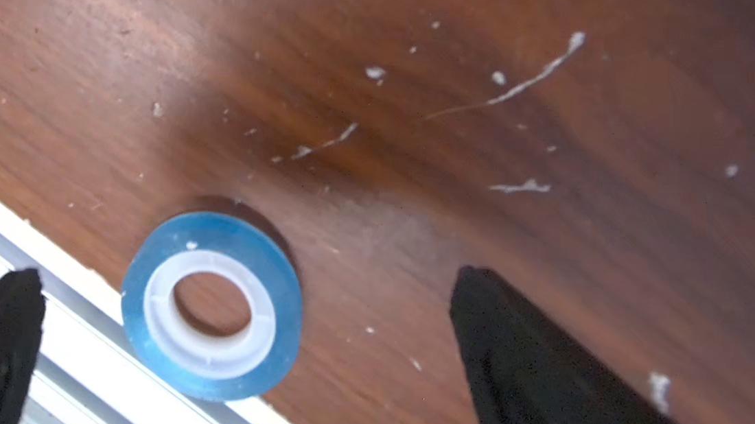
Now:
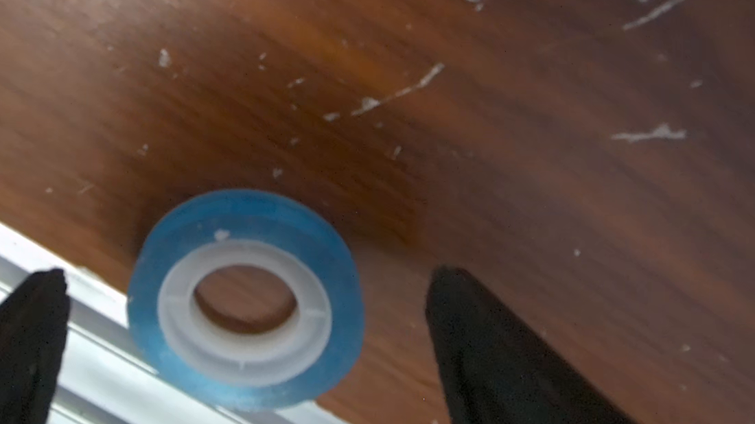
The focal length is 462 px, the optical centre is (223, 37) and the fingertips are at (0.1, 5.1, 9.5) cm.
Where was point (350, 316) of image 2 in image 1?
[290, 323]
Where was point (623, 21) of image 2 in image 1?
[488, 97]
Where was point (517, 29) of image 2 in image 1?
[409, 100]
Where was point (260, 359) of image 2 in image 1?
[221, 357]
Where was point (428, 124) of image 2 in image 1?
[348, 169]
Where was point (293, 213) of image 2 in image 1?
[249, 234]
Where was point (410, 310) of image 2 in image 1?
[344, 324]
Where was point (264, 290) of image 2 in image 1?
[225, 296]
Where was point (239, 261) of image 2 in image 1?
[206, 269]
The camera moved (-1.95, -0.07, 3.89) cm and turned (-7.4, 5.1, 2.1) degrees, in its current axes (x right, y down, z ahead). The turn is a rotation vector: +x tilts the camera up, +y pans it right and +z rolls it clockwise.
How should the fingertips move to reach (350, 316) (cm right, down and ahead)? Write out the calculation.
Same point in image 1: (290, 323)
Lens distortion: small
Without the rotation = (290, 323) rotated by (7.4, -5.1, -2.1) degrees = (254, 242)
Disparity in x = 254 − 350 = -96 px
Pixels from centre = 254 − 223 = 31 px
Depth = (focal length × move right − pixels from centre × move ahead) / disparity = (462 × (-1.95) − 31 × 3.89) / (-96) = (-900.9 − 120.59) / (-96) = -1021.49 / (-96) = 10.6 cm
Right of the camera ≈ 2.9 cm
Down from the camera ≈ 6.0 cm
From the fingertips = (right, down, depth) − fingertips = (2.9, 6.0, 10.6) − (0.1, 5.1, 9.5) = (2.8, 0.9, 1.1) cm
Would closing now pinch that exact spot? maybe
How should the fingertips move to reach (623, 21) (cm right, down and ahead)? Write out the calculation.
Same point in image 1: (488, 97)
Lens distortion: small
Without the rotation = (488, 97) rotated by (7.4, -5.1, -2.1) degrees = (435, 27)
Disparity in x = 435 − 623 = -188 px
Pixels from centre = 435 − 223 = 212 px
Depth = (focal length × move right − pixels from centre × move ahead) / disparity = (462 × (-1.95) − 212 × 3.89) / (-188) = (-900.9 − 824.68) / (-188) = -1725.58 / (-188) = 9.2 cm
Right of the camera = (x − centre x) × depth / focal length = (623 − 223) × 9.2 / 462 = 8.0 cm
Down from the camera = (y − centre y) × depth / focal length = (21 − 37) × 9.2 / 462 = -0.3 cm
From the fingertips = (right, down, depth) − fingertips = (8.0, -0.3, 9.2) − (0.1, 5.1, 9.5) = (7.9, -5.4, -0.3) cm
Would closing now pinch that exact spot? no
